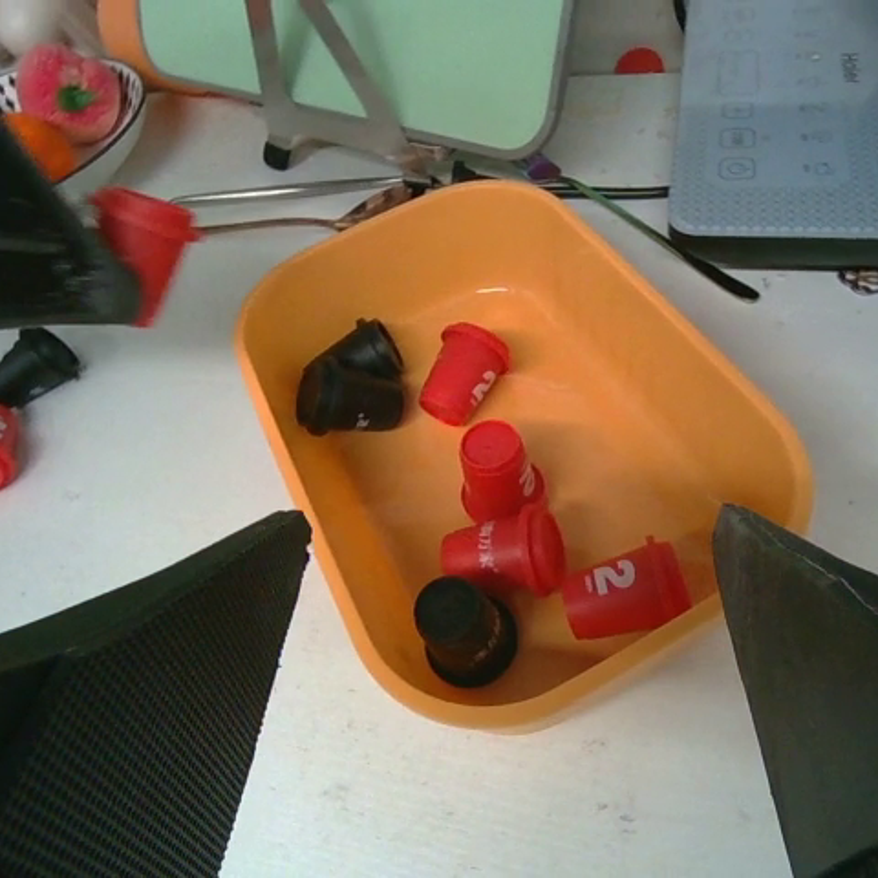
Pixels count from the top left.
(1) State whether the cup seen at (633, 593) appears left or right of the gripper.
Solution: Right for the cup seen at (633, 593).
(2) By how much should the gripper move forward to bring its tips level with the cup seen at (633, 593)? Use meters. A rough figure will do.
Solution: It's 0.04m.
